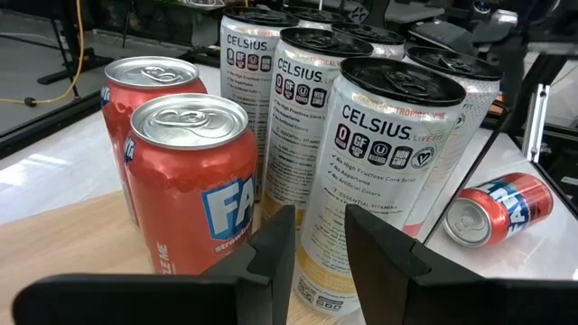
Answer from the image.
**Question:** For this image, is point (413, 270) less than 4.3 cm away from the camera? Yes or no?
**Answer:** No

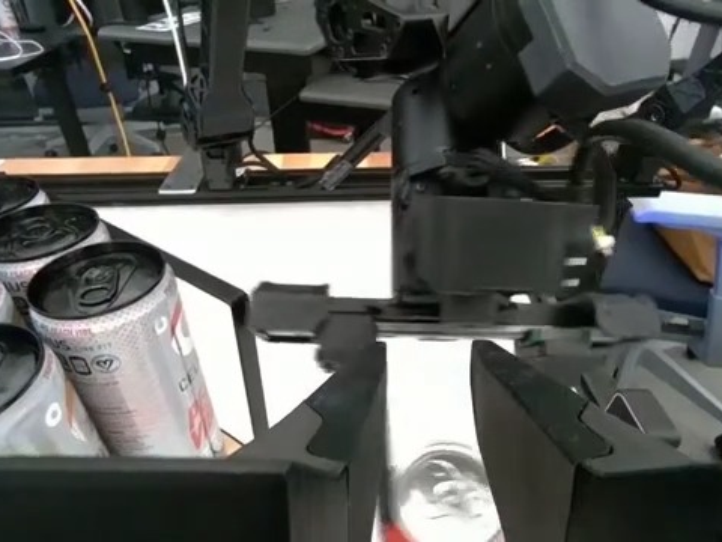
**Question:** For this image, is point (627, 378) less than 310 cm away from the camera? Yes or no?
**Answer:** Yes

